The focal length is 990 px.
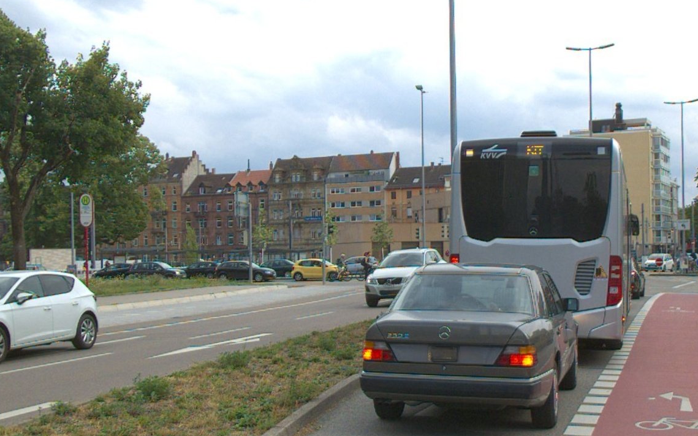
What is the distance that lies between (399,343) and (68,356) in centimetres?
1035

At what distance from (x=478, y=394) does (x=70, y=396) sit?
5383 mm

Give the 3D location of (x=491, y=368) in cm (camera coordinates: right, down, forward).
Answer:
(118, 119, 813)

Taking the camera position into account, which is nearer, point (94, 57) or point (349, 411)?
point (349, 411)

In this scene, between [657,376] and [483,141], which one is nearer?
[657,376]

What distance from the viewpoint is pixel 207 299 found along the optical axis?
38040 mm

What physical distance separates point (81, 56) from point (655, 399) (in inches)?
1401

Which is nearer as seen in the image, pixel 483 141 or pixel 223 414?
pixel 223 414

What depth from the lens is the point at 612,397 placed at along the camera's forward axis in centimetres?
1090

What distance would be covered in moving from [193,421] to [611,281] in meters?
7.26

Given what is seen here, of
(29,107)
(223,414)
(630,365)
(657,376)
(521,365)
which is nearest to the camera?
(521,365)

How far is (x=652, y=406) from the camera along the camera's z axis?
1022 centimetres

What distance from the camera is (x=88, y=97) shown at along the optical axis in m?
40.7

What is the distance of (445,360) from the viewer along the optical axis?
8.21 meters

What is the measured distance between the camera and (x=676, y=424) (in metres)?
9.09

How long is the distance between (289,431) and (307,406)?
1.22m

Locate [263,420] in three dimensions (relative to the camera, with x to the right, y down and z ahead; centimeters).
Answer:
(-74, 167, 848)

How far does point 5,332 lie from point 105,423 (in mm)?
8497

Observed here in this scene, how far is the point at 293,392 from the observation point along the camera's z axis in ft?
32.3

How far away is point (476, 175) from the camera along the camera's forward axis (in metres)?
14.5

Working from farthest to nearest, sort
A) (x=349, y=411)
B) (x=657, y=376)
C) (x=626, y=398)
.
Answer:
1. (x=657, y=376)
2. (x=626, y=398)
3. (x=349, y=411)

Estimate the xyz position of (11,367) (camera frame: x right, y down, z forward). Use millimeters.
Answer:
(-5288, 2243, 15610)

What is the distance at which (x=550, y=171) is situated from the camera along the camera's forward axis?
46.5 feet
